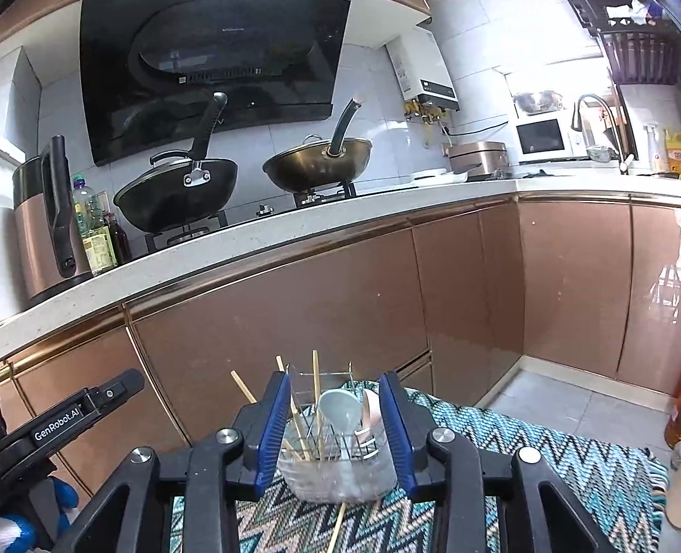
d(pixel (106, 148), pixel (537, 401)) (cm): 175.0
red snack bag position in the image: Not found.
distance from camera to the white counter at (243, 240) (cm): 43.1
pixel (179, 351) distance to camera (cm): 39.1
zigzag mat visible: Yes.
